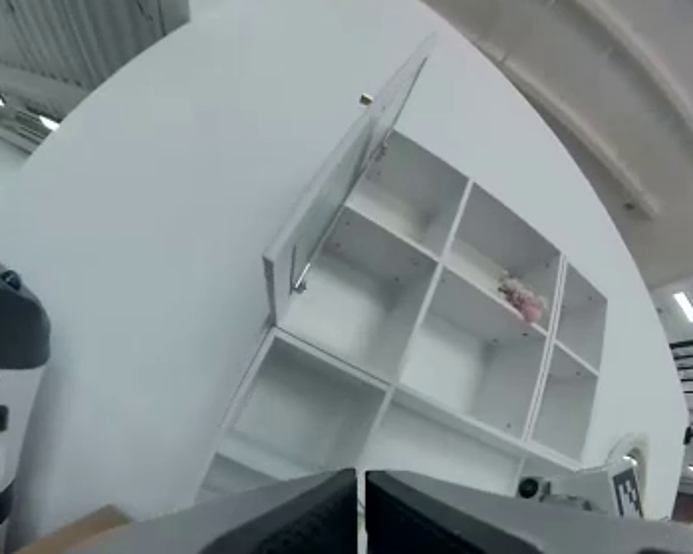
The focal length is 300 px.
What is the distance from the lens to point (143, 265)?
2.525 ft

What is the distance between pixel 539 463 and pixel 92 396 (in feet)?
4.357

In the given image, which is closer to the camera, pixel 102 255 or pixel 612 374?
pixel 102 255

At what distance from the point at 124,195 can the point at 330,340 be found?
782mm

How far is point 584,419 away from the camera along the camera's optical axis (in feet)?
2.319

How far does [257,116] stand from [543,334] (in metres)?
1.191

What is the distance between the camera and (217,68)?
1.093 meters

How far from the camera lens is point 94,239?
0.756 meters

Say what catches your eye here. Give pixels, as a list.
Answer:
- door [344,191]

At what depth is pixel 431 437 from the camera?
788 millimetres

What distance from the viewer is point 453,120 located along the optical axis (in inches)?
52.01

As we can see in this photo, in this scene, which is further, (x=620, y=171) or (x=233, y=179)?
(x=620, y=171)

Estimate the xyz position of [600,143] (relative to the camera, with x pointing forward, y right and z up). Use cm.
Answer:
(363.8, 380.5, 218.8)

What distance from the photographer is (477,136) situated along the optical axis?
133.1 cm

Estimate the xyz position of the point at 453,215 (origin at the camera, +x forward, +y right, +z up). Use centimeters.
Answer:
(80.4, 29.3, 17.5)

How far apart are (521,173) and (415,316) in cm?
113.9

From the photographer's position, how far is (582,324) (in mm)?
922
